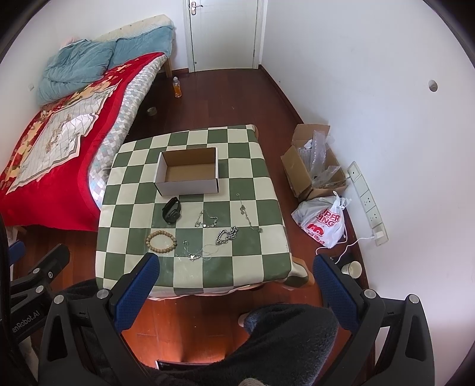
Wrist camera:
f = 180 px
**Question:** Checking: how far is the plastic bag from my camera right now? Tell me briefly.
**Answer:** Depth: 76.5 centimeters.

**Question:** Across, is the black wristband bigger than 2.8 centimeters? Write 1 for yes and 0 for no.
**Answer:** 1

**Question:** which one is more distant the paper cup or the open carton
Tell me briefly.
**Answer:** The open carton lies farther out.

